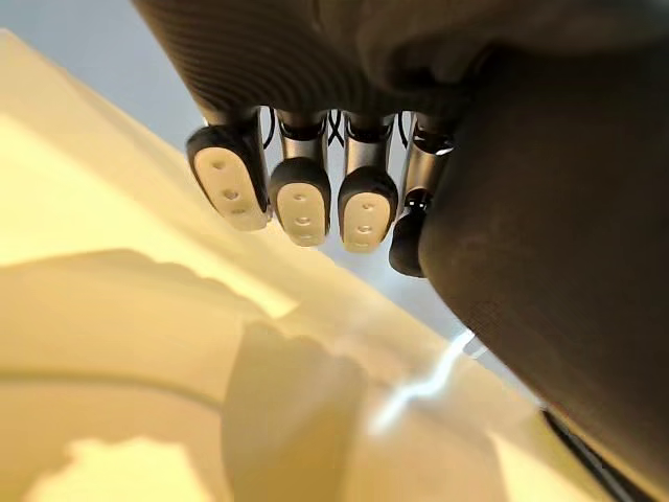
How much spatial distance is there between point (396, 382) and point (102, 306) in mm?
171

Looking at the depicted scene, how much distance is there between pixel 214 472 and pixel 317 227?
80 millimetres

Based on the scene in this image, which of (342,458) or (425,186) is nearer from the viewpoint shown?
(425,186)

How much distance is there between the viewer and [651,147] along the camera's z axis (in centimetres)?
4.3

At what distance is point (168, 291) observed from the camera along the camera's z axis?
14.1 centimetres

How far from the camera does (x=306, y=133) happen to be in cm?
9.2

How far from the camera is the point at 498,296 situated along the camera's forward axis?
0.211ft

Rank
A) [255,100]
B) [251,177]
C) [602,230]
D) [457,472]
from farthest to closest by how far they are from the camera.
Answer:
1. [457,472]
2. [251,177]
3. [255,100]
4. [602,230]

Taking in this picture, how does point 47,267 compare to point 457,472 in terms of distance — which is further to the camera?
point 457,472

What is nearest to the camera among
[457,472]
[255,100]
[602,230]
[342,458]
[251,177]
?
[602,230]

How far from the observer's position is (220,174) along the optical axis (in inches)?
3.61

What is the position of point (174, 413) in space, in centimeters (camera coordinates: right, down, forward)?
(-5.0, 4.6, 9.4)

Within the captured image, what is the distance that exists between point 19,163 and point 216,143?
0.134 meters

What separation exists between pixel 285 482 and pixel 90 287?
0.096 metres

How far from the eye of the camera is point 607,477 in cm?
28.5

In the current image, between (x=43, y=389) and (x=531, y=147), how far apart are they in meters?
0.119

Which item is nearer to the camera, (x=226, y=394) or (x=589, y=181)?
(x=589, y=181)

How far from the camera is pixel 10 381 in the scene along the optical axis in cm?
7.3

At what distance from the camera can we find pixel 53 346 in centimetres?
8.8

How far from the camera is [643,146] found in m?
0.043

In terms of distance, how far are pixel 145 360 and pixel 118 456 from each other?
0.033 m

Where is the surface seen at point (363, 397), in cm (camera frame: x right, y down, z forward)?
(1.1, 7.5, 17.1)

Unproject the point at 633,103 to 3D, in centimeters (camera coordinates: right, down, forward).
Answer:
(4.1, -2.2, 4.4)
